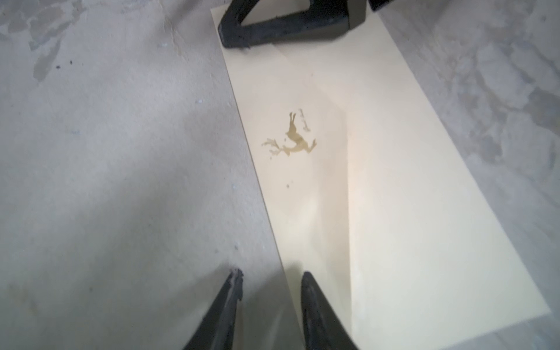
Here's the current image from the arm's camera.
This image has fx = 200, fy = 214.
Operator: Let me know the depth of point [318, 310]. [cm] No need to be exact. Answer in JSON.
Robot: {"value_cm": 7}
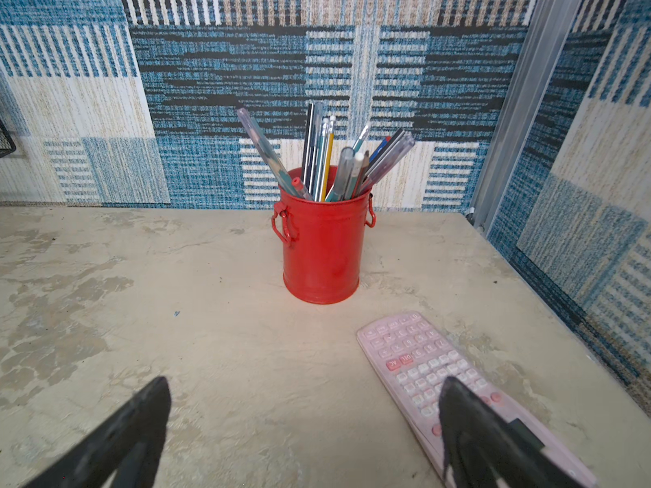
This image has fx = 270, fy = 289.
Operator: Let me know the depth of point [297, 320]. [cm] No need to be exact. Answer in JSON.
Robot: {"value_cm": 29}
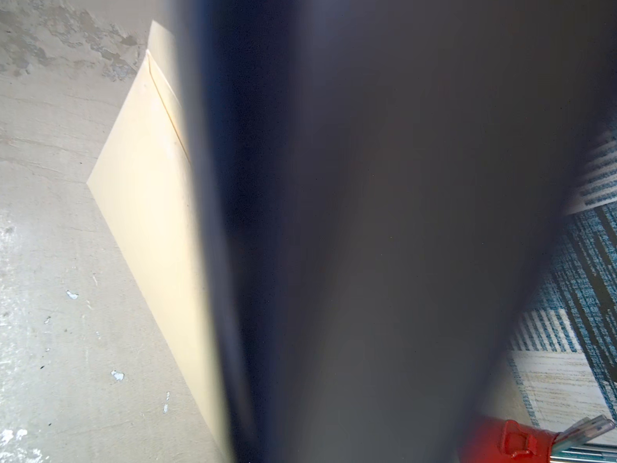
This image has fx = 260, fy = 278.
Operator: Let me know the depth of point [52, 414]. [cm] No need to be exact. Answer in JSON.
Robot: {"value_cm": 22}
